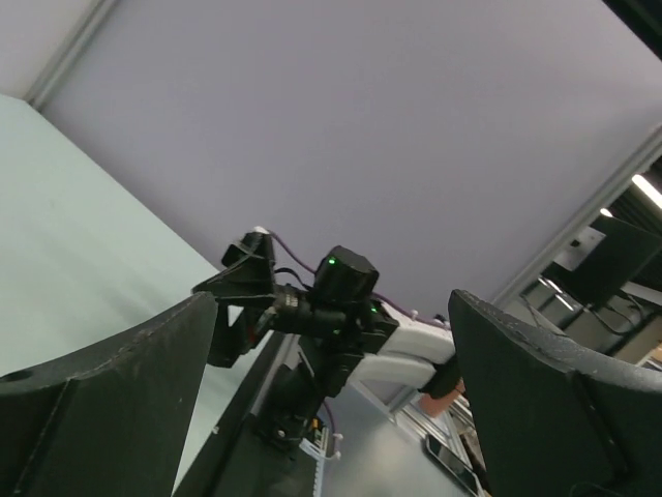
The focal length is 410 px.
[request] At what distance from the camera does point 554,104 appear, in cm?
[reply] About 80.2 centimetres
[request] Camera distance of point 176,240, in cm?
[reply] About 80.0 centimetres
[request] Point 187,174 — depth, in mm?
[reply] About 876 millimetres
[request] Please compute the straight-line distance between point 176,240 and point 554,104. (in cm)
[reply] About 79.9 centimetres
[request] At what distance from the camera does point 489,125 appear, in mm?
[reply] About 817 millimetres
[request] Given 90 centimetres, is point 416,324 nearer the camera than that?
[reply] Yes
